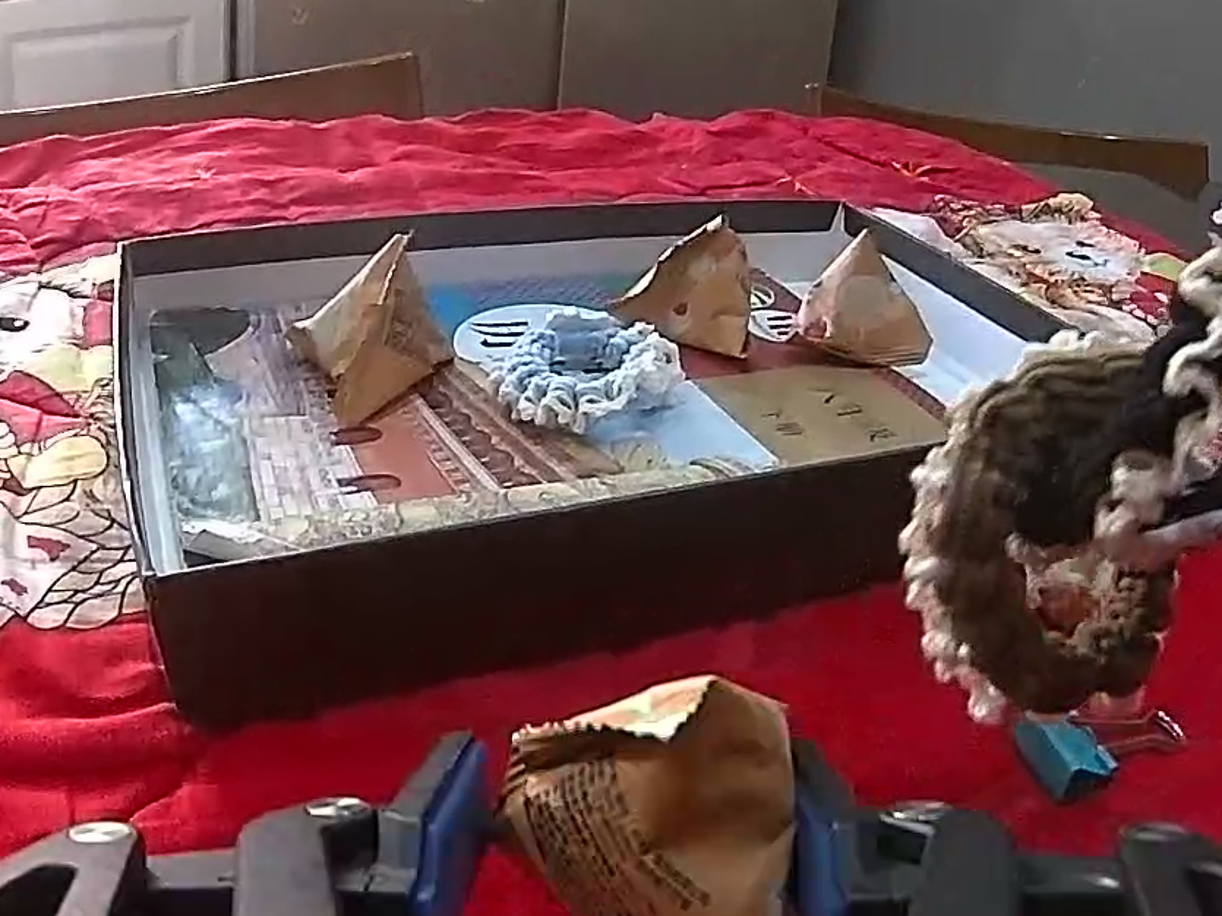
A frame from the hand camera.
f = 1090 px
(1) Is the brown envelope at (855, 310) more than 8 cm wide from edge to edge? (yes/no)
Solution: No
(2) Someone wants to drag the brown envelope at (855, 310) to the scrunchie at (635, 370). Do they drag it right or left in the picture?
Solution: left
(3) In camera terms, the target is the brown envelope at (855, 310): what left/right, up/down and forward/back move should the brown paper packet at (692, 297) make to get there? [cm] Count left and down and forward as positive.
Solution: -6.0, 0.4, -0.2
